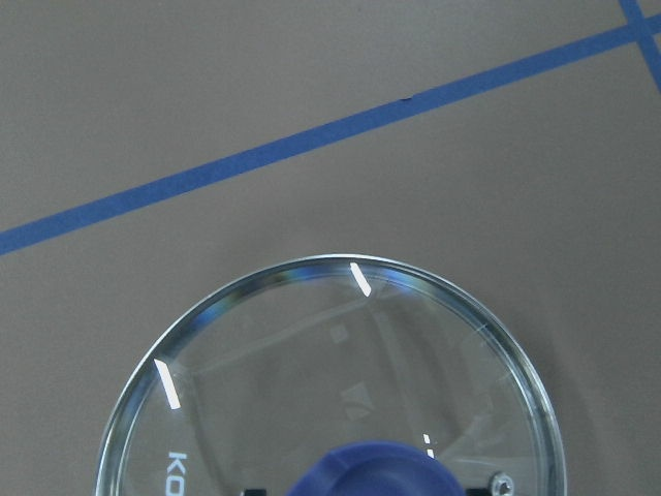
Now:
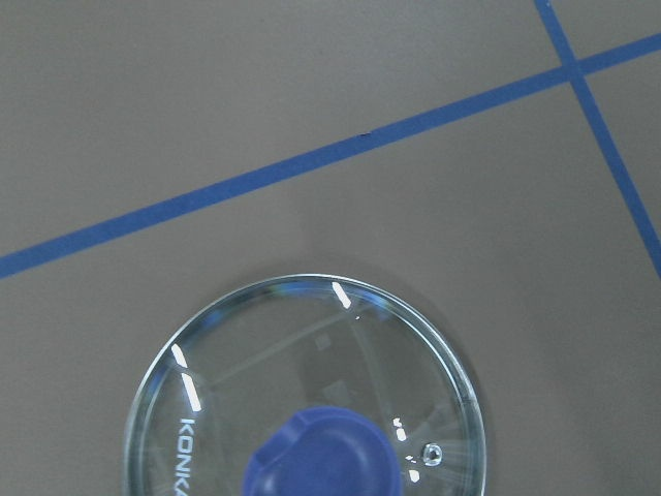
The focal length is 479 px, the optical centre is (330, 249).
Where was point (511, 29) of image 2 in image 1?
out of view
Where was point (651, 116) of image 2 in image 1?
out of view
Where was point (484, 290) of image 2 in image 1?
[539, 273]
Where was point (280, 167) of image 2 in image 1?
[313, 135]
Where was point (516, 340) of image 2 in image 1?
[574, 329]
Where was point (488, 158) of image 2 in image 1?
[543, 126]
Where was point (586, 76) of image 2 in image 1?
[654, 36]
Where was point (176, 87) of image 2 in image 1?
[201, 47]
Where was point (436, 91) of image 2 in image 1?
[486, 52]
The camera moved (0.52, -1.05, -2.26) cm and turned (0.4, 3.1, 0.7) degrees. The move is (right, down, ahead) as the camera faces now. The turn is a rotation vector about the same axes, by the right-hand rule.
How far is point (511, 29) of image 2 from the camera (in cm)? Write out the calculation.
In image 1: out of view, so can't triangulate
Depth ≈ 28.3 cm
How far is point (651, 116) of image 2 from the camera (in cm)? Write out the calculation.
In image 1: out of view, so can't triangulate
Depth ≈ 28.9 cm
